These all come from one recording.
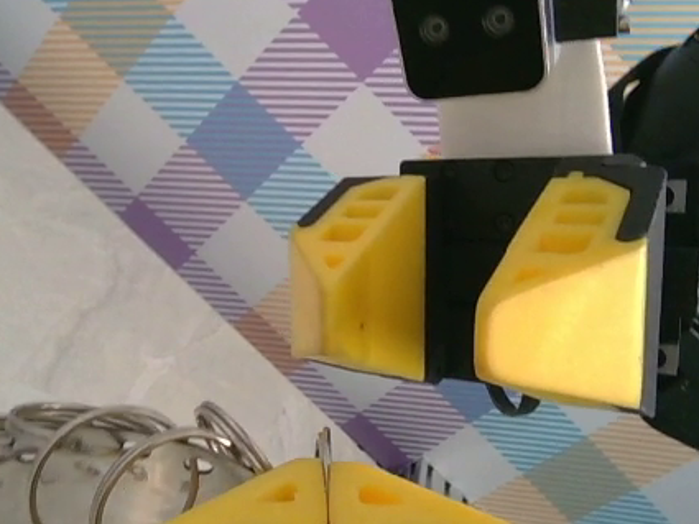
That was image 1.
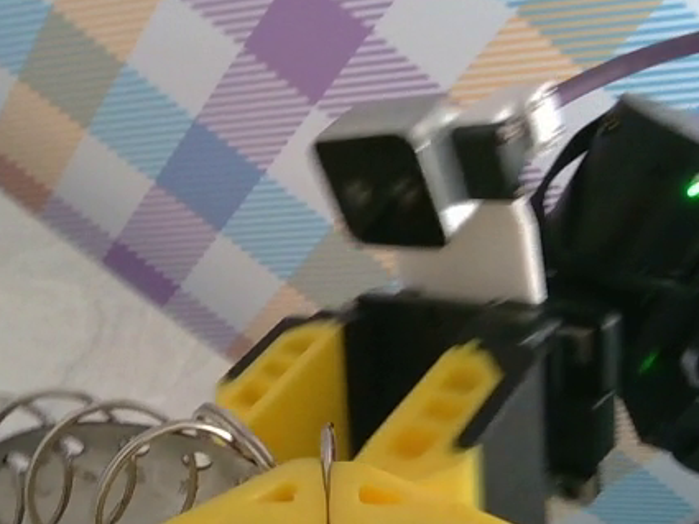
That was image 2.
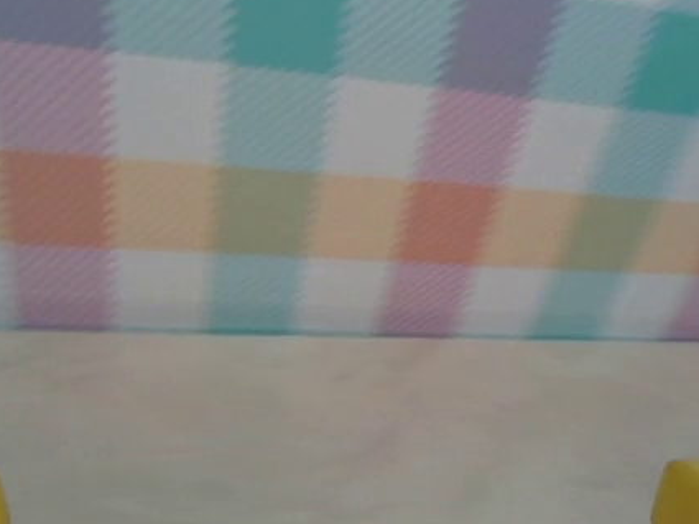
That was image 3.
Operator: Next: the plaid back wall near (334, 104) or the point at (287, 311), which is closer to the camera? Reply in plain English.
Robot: the plaid back wall near (334, 104)
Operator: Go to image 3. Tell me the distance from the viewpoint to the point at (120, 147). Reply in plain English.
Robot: Somewhere near 52 cm.
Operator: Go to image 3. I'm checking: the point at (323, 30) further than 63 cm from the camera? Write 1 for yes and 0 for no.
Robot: 0
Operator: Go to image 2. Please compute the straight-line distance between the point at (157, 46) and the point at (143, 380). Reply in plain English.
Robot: 32 cm or so.
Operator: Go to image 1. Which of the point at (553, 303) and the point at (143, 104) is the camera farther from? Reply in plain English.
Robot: Farther: the point at (143, 104)
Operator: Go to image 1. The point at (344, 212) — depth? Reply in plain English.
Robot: 17 cm.
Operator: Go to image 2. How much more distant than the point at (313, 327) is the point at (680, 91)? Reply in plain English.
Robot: About 36 cm further away.
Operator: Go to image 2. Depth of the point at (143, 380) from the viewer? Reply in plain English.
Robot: It's 58 cm away.
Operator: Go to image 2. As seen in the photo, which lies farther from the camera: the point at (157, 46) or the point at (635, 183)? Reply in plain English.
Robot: I think the point at (157, 46).
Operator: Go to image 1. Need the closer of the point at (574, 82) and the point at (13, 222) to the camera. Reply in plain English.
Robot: It's the point at (574, 82).
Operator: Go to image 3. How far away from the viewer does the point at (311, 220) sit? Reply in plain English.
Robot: Somewhere near 59 cm.
